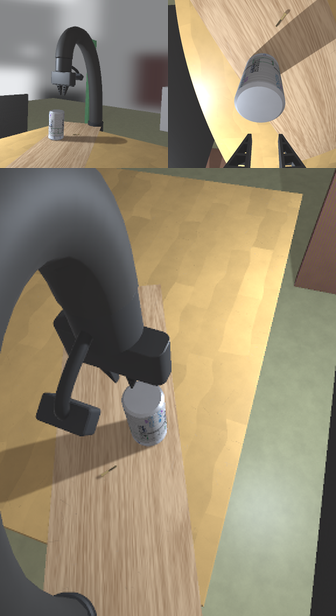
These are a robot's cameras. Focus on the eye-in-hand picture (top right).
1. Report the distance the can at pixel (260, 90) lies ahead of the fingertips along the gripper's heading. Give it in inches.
2.7
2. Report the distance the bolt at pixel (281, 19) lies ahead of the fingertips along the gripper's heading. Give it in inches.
7.3
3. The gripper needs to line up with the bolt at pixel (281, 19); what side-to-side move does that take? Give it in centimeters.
right by 2.8
